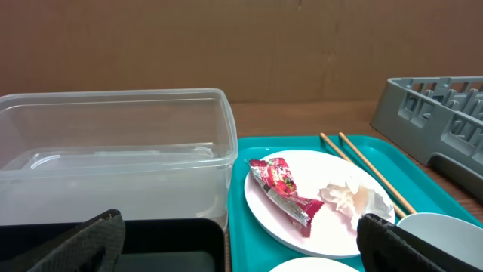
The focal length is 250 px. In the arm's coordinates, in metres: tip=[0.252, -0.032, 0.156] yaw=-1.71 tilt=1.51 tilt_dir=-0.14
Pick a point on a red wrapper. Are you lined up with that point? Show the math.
Red wrapper: pixel (270, 171)
Going straight down, the gripper lands: below the image
Offset right in the image ≈ 0.048 m
Offset up in the image ≈ 0.213 m
Image right, in the arm's axes = (cos(yaw), sin(yaw)) = (cos(-1.71), sin(-1.71)) = (-0.139, -0.990)
Image up, in the arm's axes = (-sin(yaw), cos(yaw)) = (0.990, -0.139)
Move = offset right × image right + offset up × image up = 0.048 × (-0.139, -0.990) + 0.213 × (0.990, -0.139) = (0.204, -0.077) m
Goal = tip + move = (0.252, -0.032) + (0.204, -0.077) = (0.456, -0.109) m
Distance to move = √(0.204² + (-0.077)²) = 0.218 m
Lined up (within 0.02 m)? 0.218 ≥ 0.02, so no
